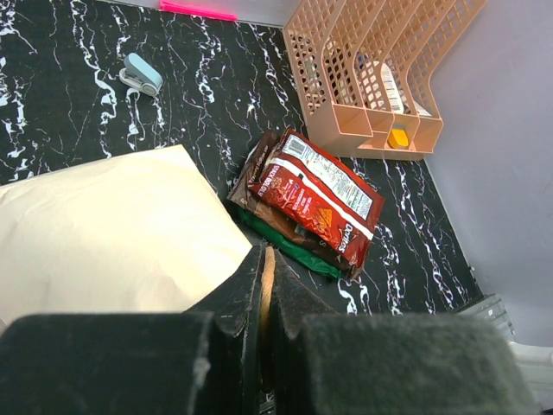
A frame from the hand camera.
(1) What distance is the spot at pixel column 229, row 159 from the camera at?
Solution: 59.2 cm
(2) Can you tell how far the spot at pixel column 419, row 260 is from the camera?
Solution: 72.5 cm
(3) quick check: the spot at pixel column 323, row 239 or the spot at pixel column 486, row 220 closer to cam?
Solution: the spot at pixel column 323, row 239
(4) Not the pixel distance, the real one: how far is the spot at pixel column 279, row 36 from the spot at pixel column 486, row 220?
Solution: 64.0 cm
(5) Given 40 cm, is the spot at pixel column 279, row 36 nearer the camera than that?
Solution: no
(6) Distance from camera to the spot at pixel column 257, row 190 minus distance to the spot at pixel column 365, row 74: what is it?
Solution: -24.4 cm
